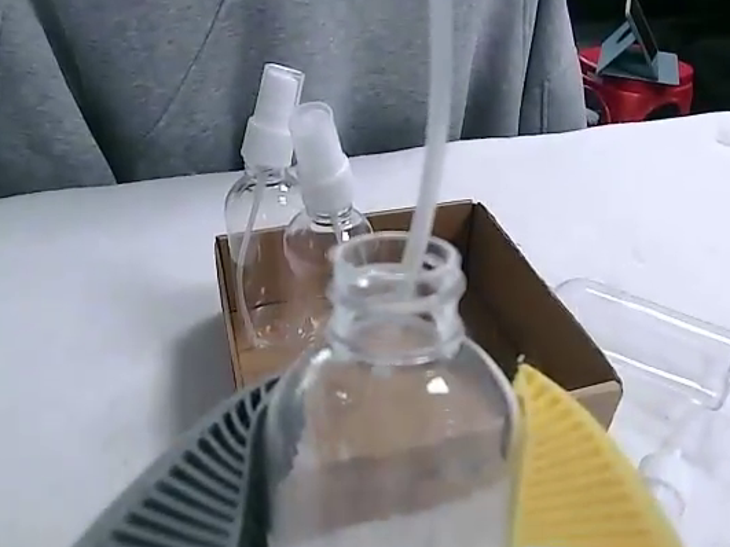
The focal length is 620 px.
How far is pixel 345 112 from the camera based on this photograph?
50.4 cm

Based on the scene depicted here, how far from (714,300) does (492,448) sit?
318 mm

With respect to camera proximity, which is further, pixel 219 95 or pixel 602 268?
pixel 219 95

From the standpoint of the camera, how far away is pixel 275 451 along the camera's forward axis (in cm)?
12.6

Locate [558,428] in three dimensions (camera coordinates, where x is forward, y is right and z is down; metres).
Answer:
(0.126, 0.039, 0.031)

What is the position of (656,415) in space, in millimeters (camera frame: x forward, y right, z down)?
(311, 145, 71)

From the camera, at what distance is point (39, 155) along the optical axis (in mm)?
463

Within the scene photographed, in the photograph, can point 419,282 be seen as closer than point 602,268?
Yes

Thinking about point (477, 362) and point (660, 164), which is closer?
point (477, 362)

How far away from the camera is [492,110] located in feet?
1.865

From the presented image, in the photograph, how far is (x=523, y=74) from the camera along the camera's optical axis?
55.8 cm

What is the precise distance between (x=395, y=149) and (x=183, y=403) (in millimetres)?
309

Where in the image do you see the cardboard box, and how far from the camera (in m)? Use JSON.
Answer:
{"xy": [536, 326], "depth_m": 0.316}

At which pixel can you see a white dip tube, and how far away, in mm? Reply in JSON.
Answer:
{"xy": [433, 92], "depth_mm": 515}

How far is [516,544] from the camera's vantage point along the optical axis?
10.5 cm

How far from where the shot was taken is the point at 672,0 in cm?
179.7

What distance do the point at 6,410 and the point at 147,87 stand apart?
25.6 centimetres

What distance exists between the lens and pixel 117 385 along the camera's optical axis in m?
0.319

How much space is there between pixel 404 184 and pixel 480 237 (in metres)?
0.134

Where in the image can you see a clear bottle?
(392, 465)
